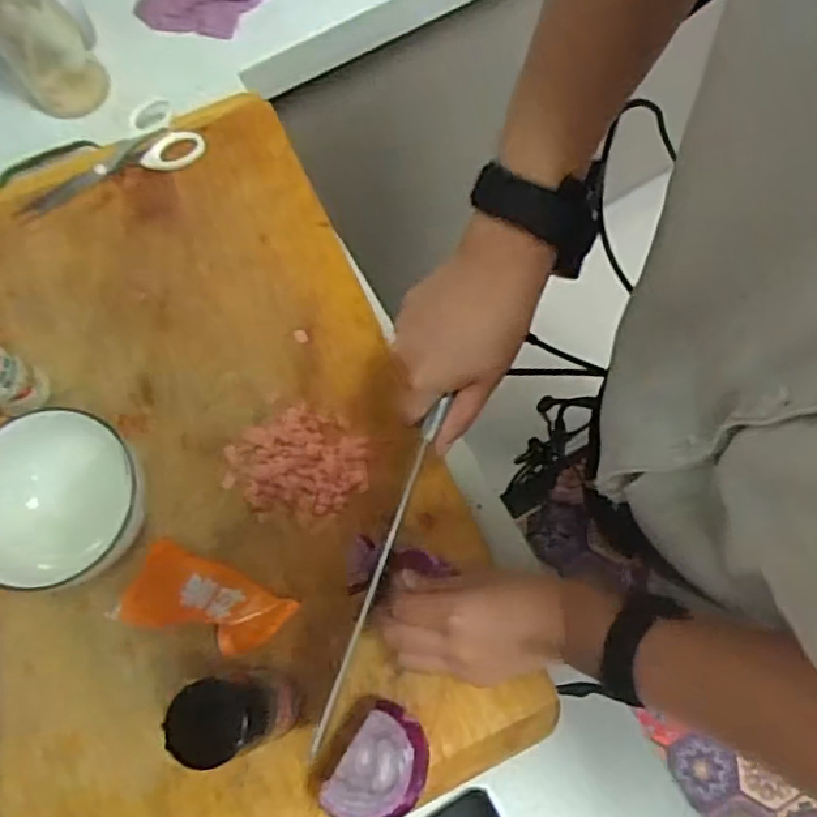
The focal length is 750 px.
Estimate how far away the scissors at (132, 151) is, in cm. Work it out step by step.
Edges: (20, 208), (206, 146)
True size across the view ≈ 15.8 cm
Size in pixels = sqrt((206 - 20)^2 + (208 - 146)^2) = 196 px
Distance from the camera = focal length * true size / size in pixels = 750 * 15.8 / 196 = 60.5 cm
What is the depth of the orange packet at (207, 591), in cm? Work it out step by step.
Edges: (135, 574), (276, 634)
True size across the view ≈ 10.2 cm
Size in pixels = sqrt((276 - 135)^2 + (634 - 574)^2) = 153 px
Distance from the camera = focal length * true size / size in pixels = 750 * 10.2 / 153 = 50.0 cm
